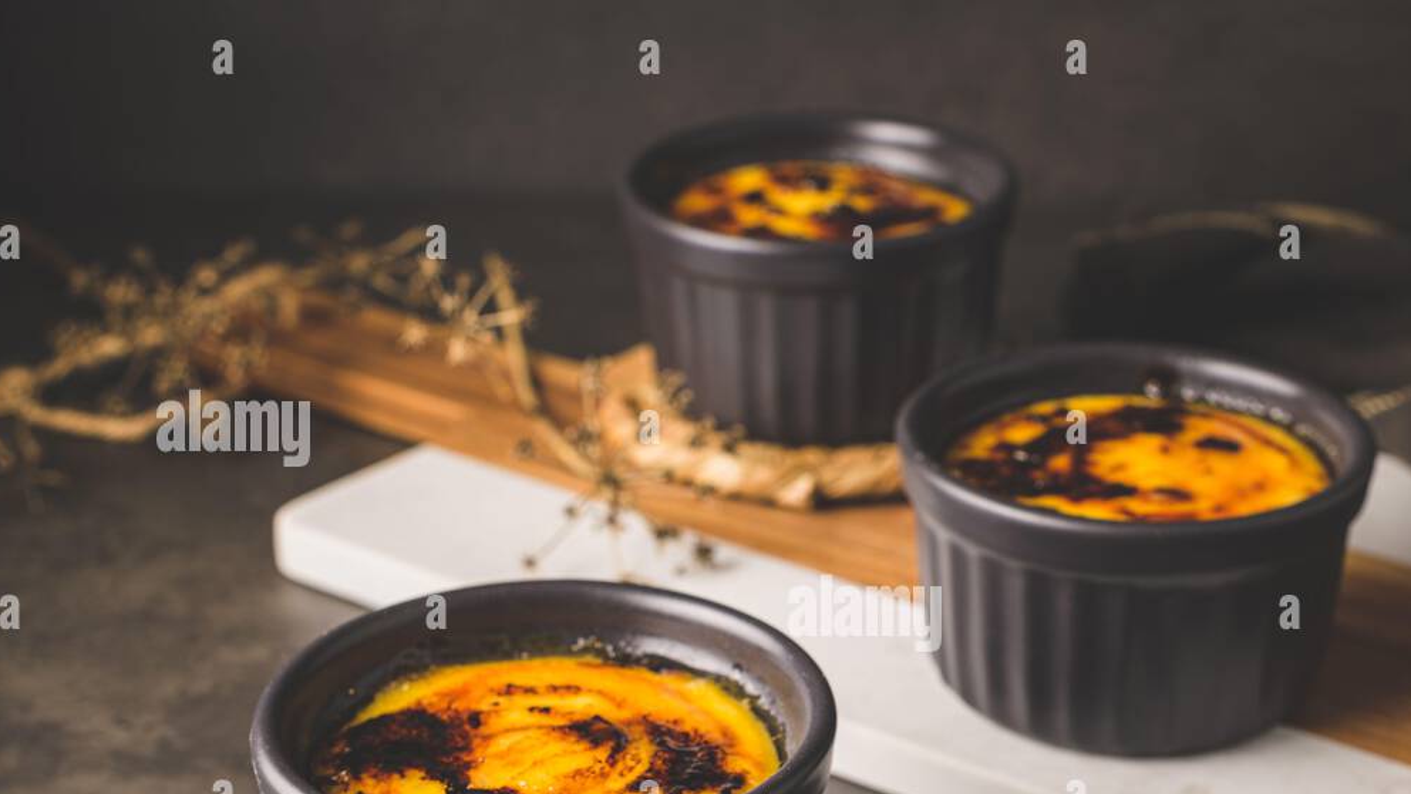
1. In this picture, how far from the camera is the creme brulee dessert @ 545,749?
~588 mm
